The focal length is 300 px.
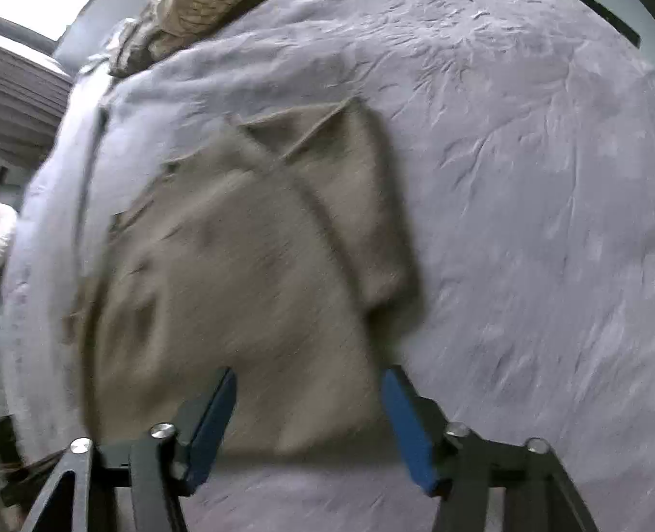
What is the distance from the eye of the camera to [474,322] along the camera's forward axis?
14.8 cm

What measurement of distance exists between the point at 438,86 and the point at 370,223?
0.397ft

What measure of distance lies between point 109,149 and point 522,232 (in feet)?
2.097

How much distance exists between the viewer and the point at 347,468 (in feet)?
0.506

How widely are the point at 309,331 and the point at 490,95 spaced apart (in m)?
0.207

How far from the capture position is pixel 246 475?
0.171 metres

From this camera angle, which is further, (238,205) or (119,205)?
(119,205)

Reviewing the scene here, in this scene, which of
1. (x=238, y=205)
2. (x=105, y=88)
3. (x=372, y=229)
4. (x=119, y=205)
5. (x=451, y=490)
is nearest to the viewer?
(x=451, y=490)

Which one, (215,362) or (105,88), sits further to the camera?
(105,88)

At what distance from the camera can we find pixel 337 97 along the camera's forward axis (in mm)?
215

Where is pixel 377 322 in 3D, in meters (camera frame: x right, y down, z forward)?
(0.029, 0.033, 0.170)

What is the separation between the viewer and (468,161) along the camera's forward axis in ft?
0.536

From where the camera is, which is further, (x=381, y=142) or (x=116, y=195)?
(x=116, y=195)

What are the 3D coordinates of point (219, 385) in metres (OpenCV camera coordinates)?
(-0.038, 0.042, 0.094)

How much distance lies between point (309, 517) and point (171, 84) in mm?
523

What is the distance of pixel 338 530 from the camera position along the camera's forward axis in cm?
14.3

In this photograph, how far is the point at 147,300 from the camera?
25.8cm

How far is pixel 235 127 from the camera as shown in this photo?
0.258m

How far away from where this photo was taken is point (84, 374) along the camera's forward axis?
30.2 cm

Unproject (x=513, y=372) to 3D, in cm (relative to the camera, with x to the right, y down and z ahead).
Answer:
(10.2, 5.4, 13.0)

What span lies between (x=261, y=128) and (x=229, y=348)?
0.624 ft

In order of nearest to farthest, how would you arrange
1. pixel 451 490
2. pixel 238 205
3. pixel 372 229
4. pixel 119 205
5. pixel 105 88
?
pixel 451 490 < pixel 372 229 < pixel 238 205 < pixel 119 205 < pixel 105 88

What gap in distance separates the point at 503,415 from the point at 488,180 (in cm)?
13.5
